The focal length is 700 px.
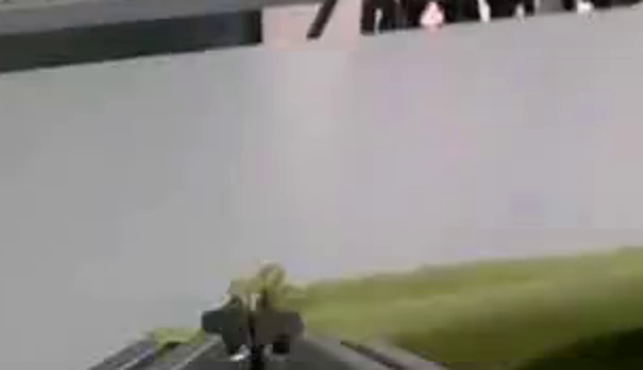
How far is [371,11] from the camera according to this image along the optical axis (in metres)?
1.02

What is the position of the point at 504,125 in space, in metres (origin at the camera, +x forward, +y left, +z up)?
(0.483, -0.117, 0.040)

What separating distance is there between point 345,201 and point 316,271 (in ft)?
0.21

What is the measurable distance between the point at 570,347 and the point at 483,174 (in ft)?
0.51

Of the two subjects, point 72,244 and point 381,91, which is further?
point 381,91

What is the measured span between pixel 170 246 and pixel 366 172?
0.13 metres

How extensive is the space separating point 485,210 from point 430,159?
60 mm

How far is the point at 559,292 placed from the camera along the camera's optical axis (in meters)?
0.27

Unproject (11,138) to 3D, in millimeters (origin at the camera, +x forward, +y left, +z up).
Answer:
(415, 195, 29)

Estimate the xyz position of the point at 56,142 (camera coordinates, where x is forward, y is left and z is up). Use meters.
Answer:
(0.417, 0.166, 0.026)

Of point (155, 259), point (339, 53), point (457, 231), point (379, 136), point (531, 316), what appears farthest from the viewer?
point (339, 53)

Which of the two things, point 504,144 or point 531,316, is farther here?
point 504,144

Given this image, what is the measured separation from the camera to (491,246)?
0.35 metres

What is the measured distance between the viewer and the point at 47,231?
0.33 metres

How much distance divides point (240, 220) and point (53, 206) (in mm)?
99

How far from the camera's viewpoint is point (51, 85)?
0.50 metres

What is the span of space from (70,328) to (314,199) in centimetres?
15.2

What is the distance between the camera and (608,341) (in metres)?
0.29

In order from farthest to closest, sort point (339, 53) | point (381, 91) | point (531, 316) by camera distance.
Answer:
point (339, 53) > point (381, 91) > point (531, 316)

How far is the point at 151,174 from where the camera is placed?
15.37 inches

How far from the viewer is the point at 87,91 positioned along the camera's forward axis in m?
0.49

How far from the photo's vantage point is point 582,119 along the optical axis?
0.50 metres

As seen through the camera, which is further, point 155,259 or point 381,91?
point 381,91
